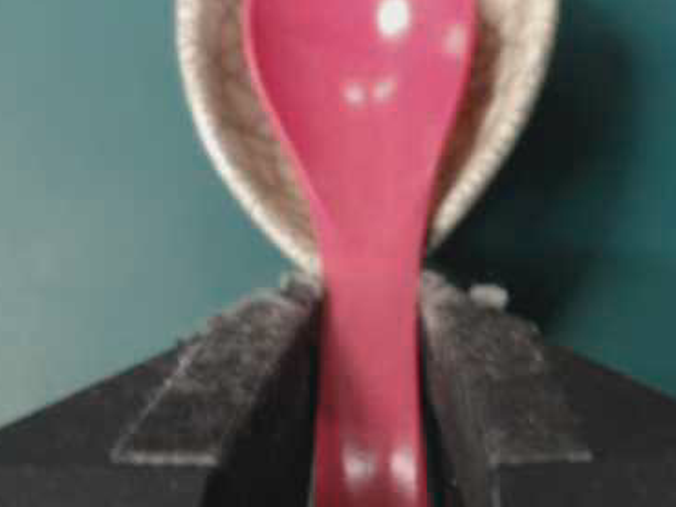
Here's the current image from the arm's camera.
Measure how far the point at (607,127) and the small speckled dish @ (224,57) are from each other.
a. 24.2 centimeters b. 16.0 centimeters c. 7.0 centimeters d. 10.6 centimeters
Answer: c. 7.0 centimeters
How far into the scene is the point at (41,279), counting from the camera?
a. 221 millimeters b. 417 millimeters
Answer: a. 221 millimeters
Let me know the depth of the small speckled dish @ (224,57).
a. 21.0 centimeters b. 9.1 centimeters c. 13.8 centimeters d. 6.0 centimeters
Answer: a. 21.0 centimeters
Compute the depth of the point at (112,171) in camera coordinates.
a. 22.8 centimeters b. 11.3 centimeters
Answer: a. 22.8 centimeters
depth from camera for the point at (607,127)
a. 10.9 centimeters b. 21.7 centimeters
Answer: b. 21.7 centimeters
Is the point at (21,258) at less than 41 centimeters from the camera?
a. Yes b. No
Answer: a. Yes
